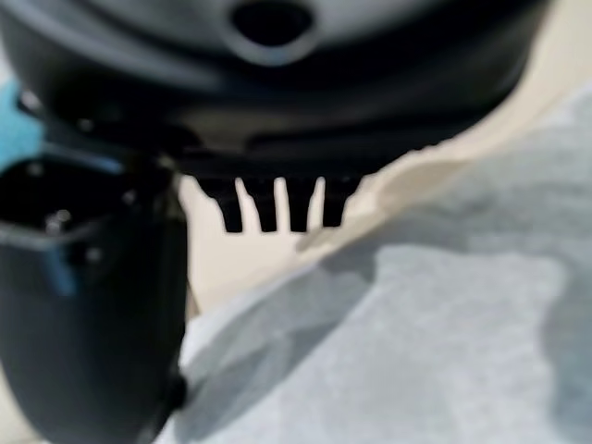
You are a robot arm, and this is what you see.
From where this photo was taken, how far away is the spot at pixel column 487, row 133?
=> Looking through the camera, the spot at pixel column 487, row 133 is about 12.7 centimeters away.
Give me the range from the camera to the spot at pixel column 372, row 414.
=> From the lens, the spot at pixel column 372, row 414 is about 10.4 centimeters away.
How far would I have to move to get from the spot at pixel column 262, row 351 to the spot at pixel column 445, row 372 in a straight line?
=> The direct distance between the spot at pixel column 262, row 351 and the spot at pixel column 445, row 372 works out to 7.8 centimeters.
